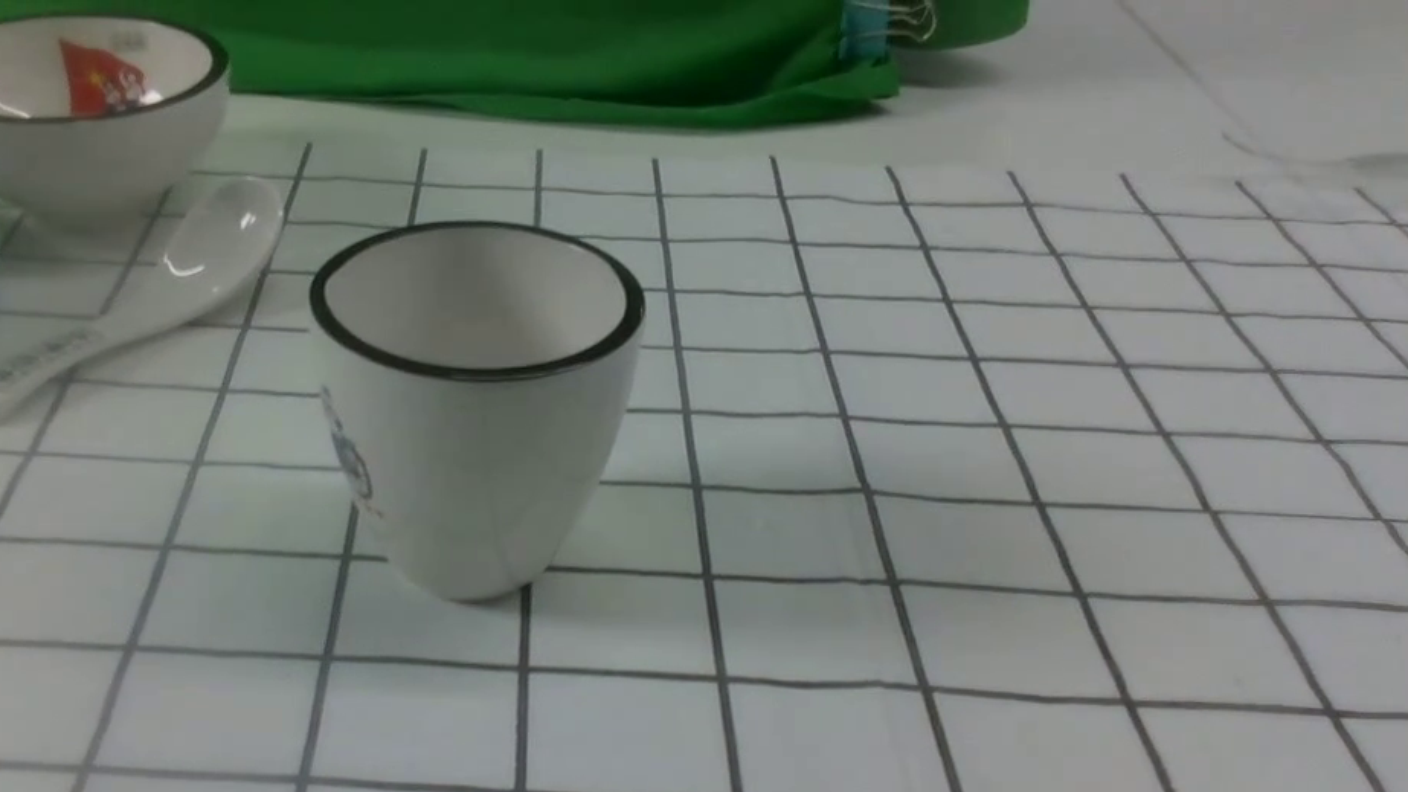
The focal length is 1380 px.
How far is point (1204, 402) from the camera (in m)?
0.433
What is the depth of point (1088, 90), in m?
0.650
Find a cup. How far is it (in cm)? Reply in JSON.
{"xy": [481, 315], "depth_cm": 34.9}
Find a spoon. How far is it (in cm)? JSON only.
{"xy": [215, 249], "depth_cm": 46.3}
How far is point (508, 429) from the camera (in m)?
0.297
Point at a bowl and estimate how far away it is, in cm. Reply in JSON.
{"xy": [67, 89], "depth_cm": 52.5}
